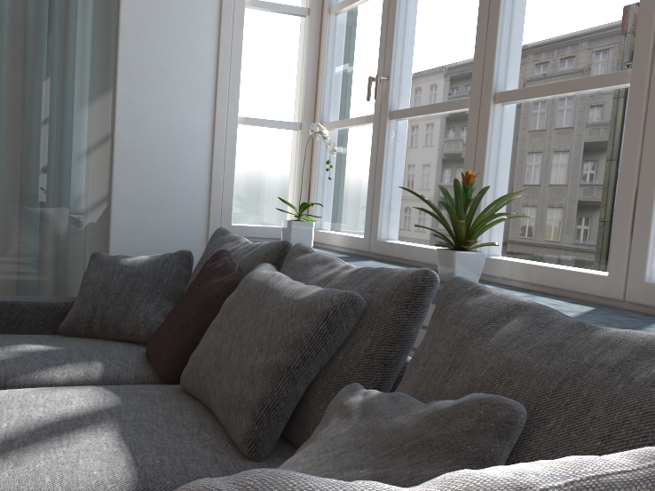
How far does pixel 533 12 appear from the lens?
25.8m

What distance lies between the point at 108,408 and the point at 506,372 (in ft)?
3.77

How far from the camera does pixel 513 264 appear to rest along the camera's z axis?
91.9 inches

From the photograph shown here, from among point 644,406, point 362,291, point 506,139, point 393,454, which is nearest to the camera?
point 644,406

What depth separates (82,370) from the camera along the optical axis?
243cm

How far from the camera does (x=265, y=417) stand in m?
1.72

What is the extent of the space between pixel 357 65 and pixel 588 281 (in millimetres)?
26794

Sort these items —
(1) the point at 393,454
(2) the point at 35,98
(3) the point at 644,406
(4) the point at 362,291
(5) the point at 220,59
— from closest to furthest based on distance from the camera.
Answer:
(3) the point at 644,406, (1) the point at 393,454, (4) the point at 362,291, (2) the point at 35,98, (5) the point at 220,59

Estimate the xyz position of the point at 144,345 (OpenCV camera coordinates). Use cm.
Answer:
(-68, 37, 286)

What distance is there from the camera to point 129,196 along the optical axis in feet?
11.4

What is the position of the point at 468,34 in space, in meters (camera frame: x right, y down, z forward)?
(4.62, -6.96, 26.71)

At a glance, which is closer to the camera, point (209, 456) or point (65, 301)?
point (209, 456)

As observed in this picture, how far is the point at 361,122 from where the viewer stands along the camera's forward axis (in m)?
3.35

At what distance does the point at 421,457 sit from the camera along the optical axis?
116 cm

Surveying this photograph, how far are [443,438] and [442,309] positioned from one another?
1.35ft

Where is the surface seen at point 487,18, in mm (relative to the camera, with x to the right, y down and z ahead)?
(497, -708, 2532)

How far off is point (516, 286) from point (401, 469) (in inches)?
50.2

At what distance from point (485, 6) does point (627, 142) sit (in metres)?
0.80

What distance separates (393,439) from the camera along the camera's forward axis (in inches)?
48.2

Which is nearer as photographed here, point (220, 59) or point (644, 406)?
point (644, 406)

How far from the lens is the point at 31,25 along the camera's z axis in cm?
327

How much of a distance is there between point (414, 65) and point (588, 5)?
5.71 metres
